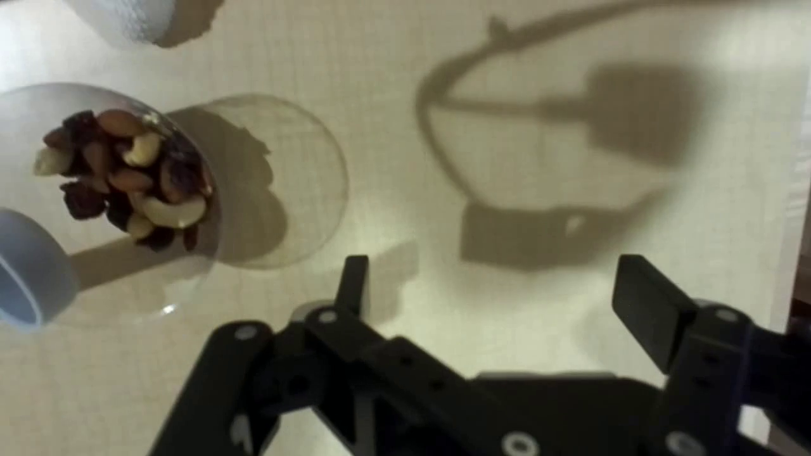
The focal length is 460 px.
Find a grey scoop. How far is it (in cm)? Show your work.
Pixel: (34, 273)
Opposite edges: (38, 224), (38, 325)
Size in the image = 325 − 224 = 101 px
Real size ≈ 3.1 cm
Distance = focal length × real size / size in the image = 460 × 3.1 / 101 = 14.1 cm
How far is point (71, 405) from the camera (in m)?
0.254
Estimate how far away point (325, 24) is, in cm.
22.0
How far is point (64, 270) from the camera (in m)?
0.148
